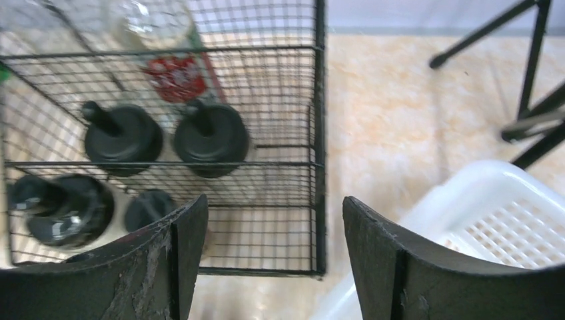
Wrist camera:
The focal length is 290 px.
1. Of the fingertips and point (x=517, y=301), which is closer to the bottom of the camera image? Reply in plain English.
Point (x=517, y=301) is closer to the bottom edge than the fingertips.
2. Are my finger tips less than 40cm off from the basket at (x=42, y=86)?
Yes.
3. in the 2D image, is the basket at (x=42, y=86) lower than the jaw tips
No.
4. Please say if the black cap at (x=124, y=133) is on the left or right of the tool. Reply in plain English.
For alignment with the black cap at (x=124, y=133), the direction of travel is left.
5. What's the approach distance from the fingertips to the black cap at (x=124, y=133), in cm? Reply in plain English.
To be level with the black cap at (x=124, y=133), the gripper must still advance 9.5cm.
